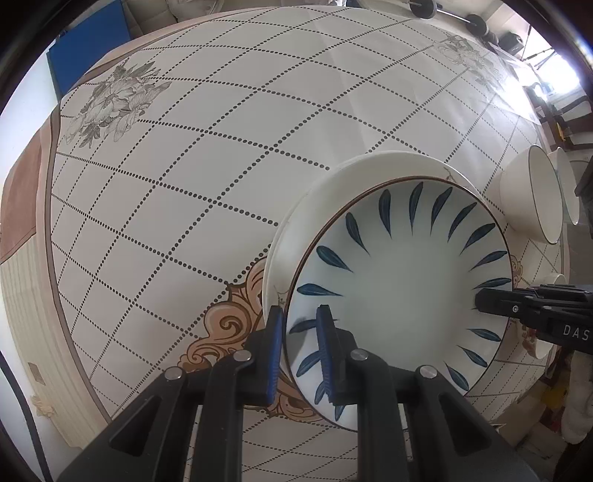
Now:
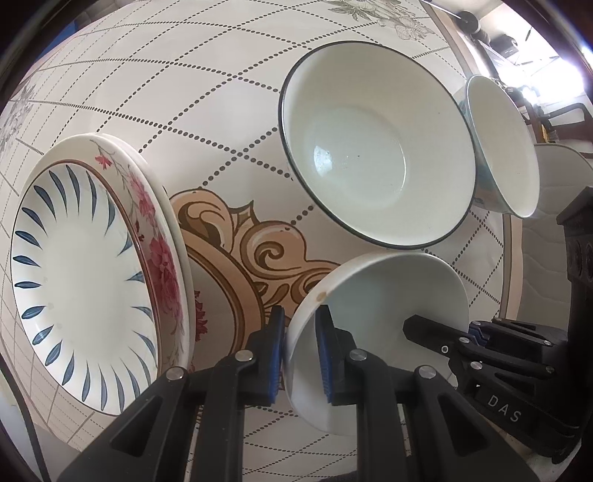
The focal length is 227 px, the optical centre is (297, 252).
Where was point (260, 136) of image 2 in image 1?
[487, 184]
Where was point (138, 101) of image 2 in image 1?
[411, 133]
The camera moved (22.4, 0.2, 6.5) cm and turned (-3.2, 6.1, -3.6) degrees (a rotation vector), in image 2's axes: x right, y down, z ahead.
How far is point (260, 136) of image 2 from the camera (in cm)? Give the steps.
Match in image 1: (487, 184)
Lens distortion: too large to triangulate
Depth by eye ≈ 13.6 cm
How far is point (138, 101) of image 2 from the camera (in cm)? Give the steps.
Match in image 1: (411, 133)
Lens distortion: too large to triangulate
Depth by eye ≈ 11.7 cm
